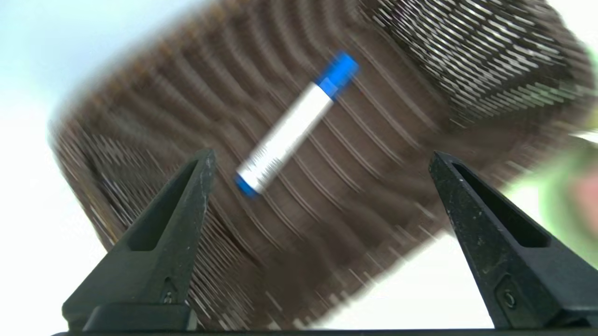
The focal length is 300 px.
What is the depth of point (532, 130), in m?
0.18
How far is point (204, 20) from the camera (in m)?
0.19
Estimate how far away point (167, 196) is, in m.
0.09
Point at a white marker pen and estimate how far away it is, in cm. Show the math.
Pixel: (273, 152)
Edge pixels: (241, 190), (350, 57)
Apparent size = sqrt((350 - 241)**2 + (190 - 57)**2) = 172 px
True size ~ 15.2 cm
Depth = focal length * true size / apparent size = 300 * 15.2 / 172 = 26.5 cm
